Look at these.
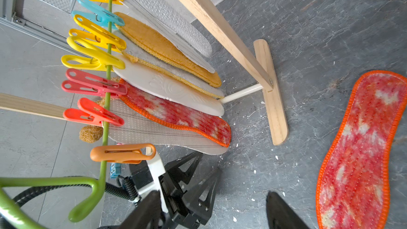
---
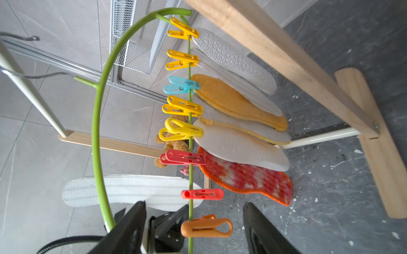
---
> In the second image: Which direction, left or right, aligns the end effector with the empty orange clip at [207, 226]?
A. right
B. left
A.
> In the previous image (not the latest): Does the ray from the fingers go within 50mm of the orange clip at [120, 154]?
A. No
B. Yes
A.
